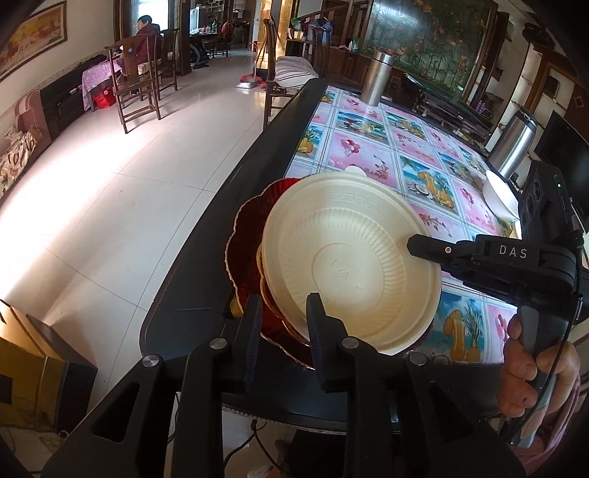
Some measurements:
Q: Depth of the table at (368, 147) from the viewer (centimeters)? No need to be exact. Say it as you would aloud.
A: Forty centimetres.
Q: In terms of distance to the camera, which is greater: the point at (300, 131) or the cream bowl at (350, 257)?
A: The point at (300, 131).
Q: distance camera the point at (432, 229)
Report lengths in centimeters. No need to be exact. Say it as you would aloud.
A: Twenty-nine centimetres.
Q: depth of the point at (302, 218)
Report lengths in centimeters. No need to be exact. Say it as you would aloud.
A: Seventeen centimetres.
